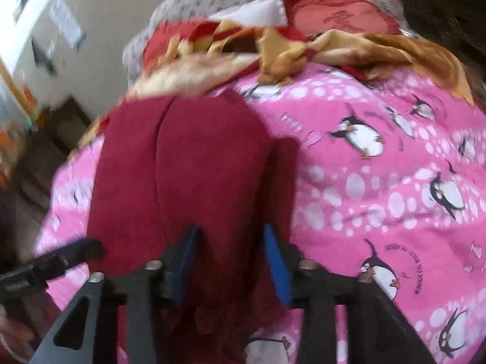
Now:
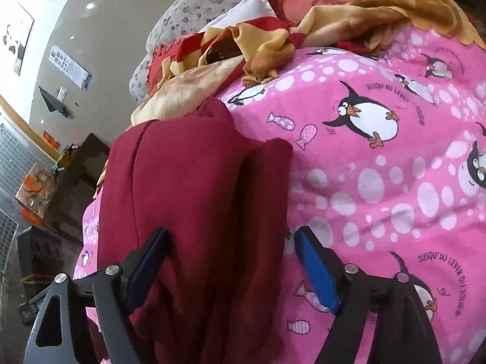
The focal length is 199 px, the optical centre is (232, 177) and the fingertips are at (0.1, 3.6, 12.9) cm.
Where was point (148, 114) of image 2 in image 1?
[157, 88]
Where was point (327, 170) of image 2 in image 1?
[324, 169]
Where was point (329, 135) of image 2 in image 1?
[330, 142]
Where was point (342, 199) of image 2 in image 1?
[332, 193]
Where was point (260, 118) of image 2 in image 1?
[274, 115]
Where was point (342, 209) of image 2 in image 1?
[331, 200]
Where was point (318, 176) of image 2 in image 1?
[316, 172]
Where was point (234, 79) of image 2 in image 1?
[247, 74]
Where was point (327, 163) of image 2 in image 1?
[325, 163]
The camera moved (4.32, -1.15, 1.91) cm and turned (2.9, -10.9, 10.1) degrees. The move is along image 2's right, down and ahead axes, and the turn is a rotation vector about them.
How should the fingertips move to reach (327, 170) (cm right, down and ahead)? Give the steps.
Match in image 1: (324, 169)
Lens distortion: small
With the camera's turn undone = (324, 169) rotated by (-2.9, 10.9, -10.1) degrees = (372, 157)
Disparity in x = 372 - 327 = 45 px
Pixels from centre = 372 - 232 = 140 px
Depth = (focal length * move right - pixels from centre * move ahead) / disparity = (199 * 4.32 - 140 * 1.91) / 45 = (859.68 - 267.4) / 45 = 592.28 / 45 = 13.2 cm
Right of the camera ≈ 6.9 cm
Down from the camera ≈ -0.5 cm
From the fingertips = (right, down, depth) - fingertips = (6.9, -0.5, 13.2) - (0.1, 3.6, 12.9) = (6.8, -4.1, 0.3) cm
Between the fingers? no
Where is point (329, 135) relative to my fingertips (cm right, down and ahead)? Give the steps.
Match in image 1: (330, 142)
Lens distortion: large, but it has little effect on this depth
With the camera's turn undone = (330, 142) rotated by (-2.9, 10.9, -10.1) degrees = (373, 127)
Disparity in x = 373 - 329 = 44 px
Pixels from centre = 373 - 232 = 141 px
Depth = (focal length * move right - pixels from centre * move ahead) / disparity = (199 * 4.32 - 141 * 1.91) / 44 = (859.68 - 269.31) / 44 = 590.37 / 44 = 13.4 cm
Right of the camera ≈ 7.3 cm
Down from the camera ≈ -3.1 cm
From the fingertips = (right, down, depth) - fingertips = (7.3, -3.1, 13.4) - (0.1, 3.6, 12.9) = (7.2, -6.7, 0.5) cm
Between the fingers? no
